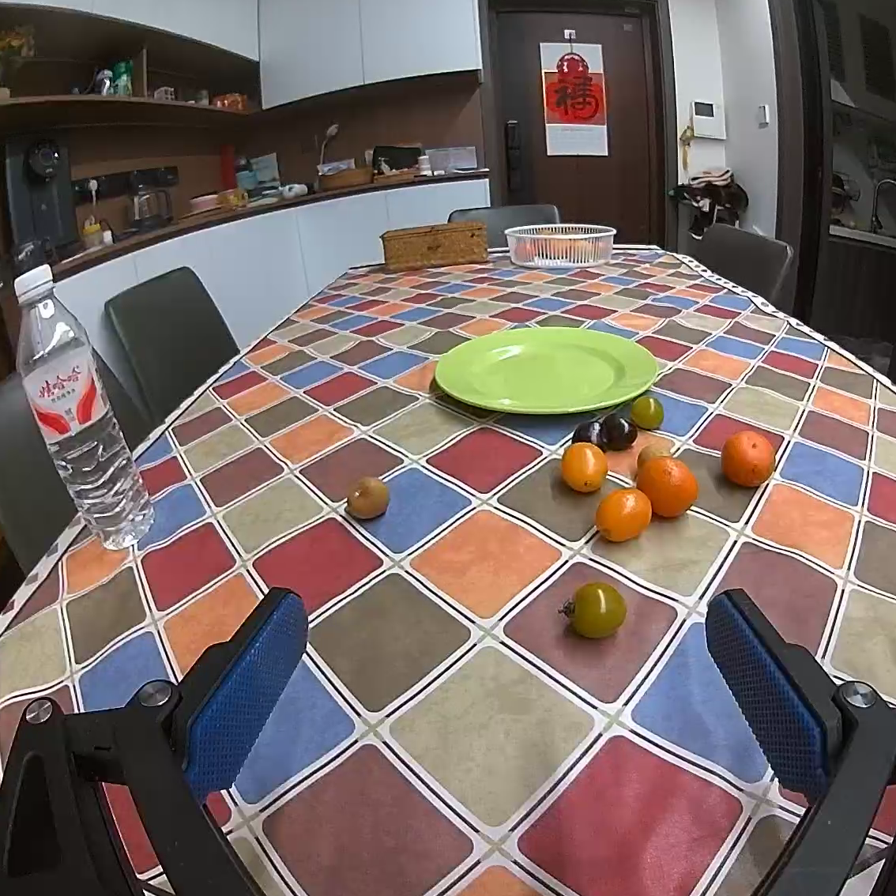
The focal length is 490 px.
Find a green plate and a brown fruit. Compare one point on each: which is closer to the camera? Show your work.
Green plate: at (522, 368), depth ≈ 50.2 cm
Brown fruit: at (369, 496), depth ≈ 30.5 cm
Depths: 30.5 < 50.2
Closer: brown fruit
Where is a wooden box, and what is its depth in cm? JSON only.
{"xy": [439, 243], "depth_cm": 107.8}
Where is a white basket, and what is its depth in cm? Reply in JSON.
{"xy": [536, 243], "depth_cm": 98.0}
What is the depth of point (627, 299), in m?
0.756
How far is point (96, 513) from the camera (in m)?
0.268
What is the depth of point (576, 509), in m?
0.313
